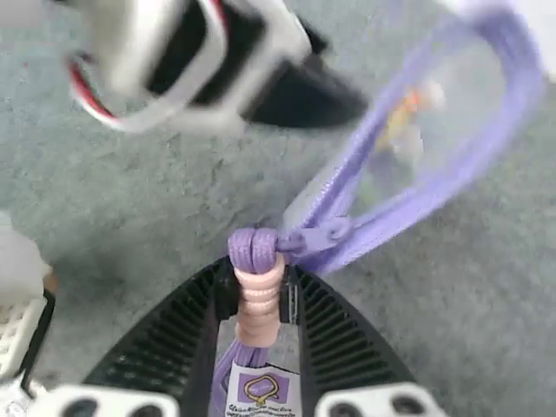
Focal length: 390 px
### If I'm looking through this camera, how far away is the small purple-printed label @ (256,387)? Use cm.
The depth is 13.2 centimeters.

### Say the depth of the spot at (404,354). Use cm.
Roughly 30.1 centimeters.

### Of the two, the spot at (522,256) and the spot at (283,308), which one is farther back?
That's the spot at (522,256).

